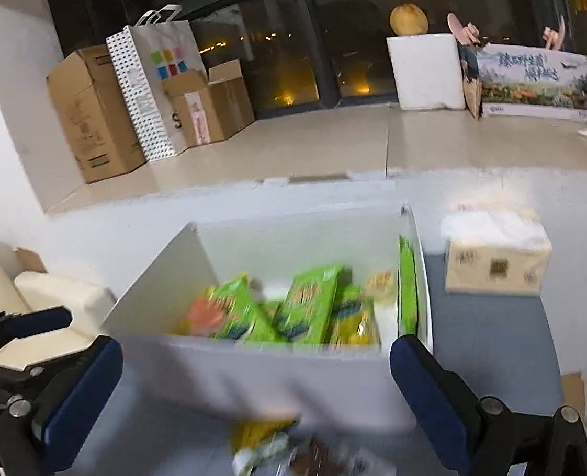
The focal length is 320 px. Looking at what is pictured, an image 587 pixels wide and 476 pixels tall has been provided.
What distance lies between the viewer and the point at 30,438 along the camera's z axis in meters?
0.045

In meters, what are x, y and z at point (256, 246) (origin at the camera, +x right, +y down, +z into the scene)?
(-0.048, 0.012, 0.416)

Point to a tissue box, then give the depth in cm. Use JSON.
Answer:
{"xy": [498, 258], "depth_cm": 31.4}

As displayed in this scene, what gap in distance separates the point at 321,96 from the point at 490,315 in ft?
2.563

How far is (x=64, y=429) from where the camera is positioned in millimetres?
55

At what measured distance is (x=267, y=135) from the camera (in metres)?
0.744

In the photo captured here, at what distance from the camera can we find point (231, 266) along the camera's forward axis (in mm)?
445

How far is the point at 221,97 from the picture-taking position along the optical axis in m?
0.788

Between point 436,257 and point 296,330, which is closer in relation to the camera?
point 296,330

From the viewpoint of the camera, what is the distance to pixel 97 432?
0.269 m

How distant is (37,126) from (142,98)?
35.4cm

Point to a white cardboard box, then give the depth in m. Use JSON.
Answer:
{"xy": [291, 380], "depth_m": 0.218}

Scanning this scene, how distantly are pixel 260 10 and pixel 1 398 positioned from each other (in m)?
1.048

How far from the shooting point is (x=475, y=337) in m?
0.301

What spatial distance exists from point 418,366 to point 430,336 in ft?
0.367

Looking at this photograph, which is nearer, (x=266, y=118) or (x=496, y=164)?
(x=496, y=164)

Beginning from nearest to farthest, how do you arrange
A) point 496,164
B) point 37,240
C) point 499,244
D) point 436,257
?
1. point 499,244
2. point 496,164
3. point 436,257
4. point 37,240

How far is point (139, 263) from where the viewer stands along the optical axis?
0.680 m

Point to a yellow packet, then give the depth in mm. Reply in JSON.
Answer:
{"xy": [259, 447], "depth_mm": 223}

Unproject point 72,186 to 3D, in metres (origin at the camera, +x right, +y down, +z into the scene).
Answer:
(-0.683, -0.168, 0.826)
